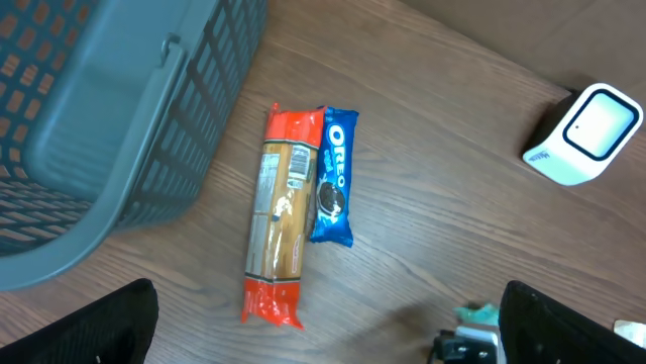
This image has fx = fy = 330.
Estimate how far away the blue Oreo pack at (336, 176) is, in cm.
46.2
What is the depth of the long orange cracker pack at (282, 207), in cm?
42.5
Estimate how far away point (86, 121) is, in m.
0.454
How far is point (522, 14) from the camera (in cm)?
46.3
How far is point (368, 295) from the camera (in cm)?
46.3
